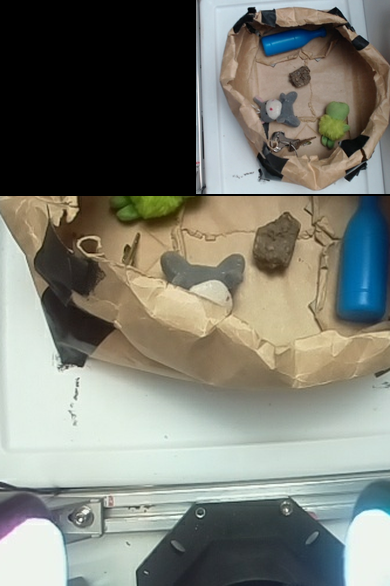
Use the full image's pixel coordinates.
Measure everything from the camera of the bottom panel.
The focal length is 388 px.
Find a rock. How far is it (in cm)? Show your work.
Pixel: (276, 242)
Edges: (267, 271), (282, 213)
Size in pixels = √((282 - 267)² + (271 - 213)²) = 60 px
Physical size ≈ 4.1 cm
Depth = focal length · physical size / size in pixels = 388 · 4.1 / 60 = 26.5 cm
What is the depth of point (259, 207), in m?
0.300
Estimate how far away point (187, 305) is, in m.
0.174
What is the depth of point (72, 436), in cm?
28.9
